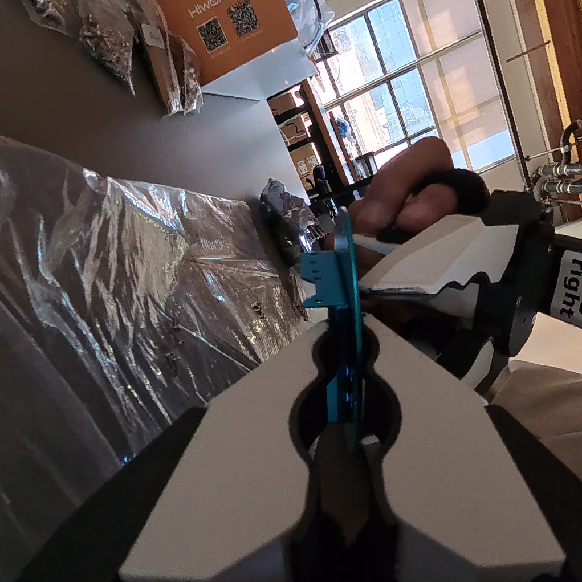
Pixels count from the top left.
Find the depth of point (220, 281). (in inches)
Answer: It's roughly 10.8in from the lens.
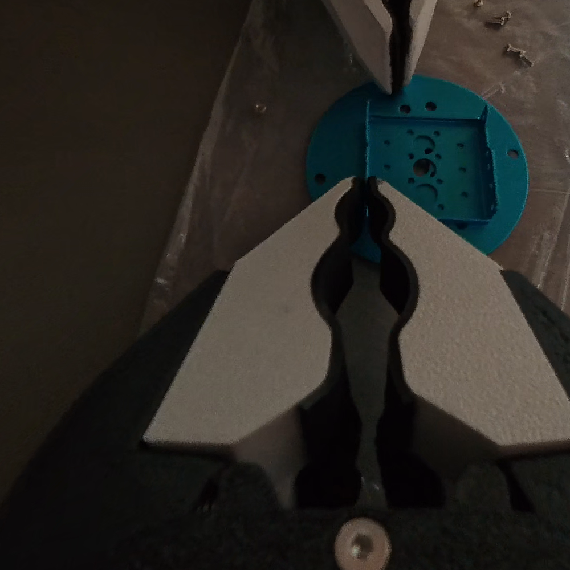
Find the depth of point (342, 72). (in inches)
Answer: It's roughly 6.6in from the lens.
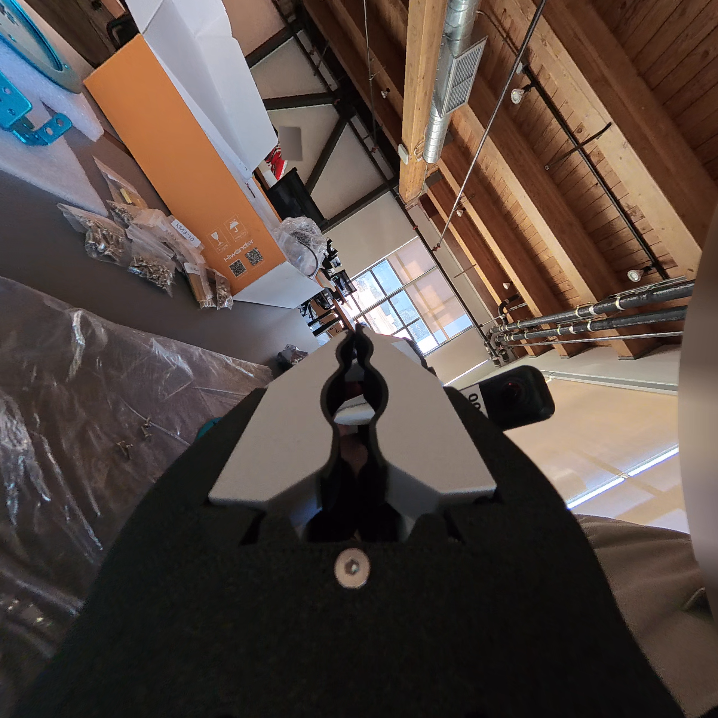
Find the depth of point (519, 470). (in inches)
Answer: It's roughly 2.8in from the lens.
